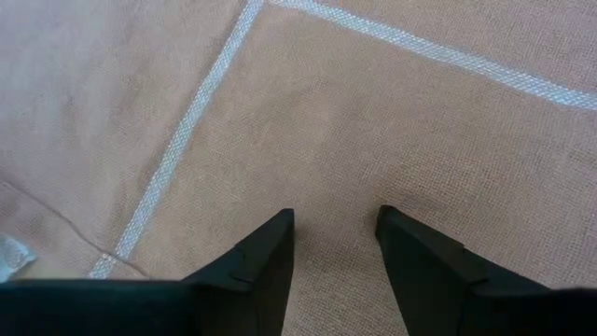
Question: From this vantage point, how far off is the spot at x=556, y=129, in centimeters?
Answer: about 9.9 cm

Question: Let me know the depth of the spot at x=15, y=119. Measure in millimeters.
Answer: about 137 mm

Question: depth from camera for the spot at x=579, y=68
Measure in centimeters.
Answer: about 10.0 cm

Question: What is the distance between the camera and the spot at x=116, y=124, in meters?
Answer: about 0.128 m

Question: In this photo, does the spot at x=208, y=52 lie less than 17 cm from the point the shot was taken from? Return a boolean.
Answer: true

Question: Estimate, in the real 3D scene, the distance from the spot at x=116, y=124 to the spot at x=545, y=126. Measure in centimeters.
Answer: about 16.3 cm

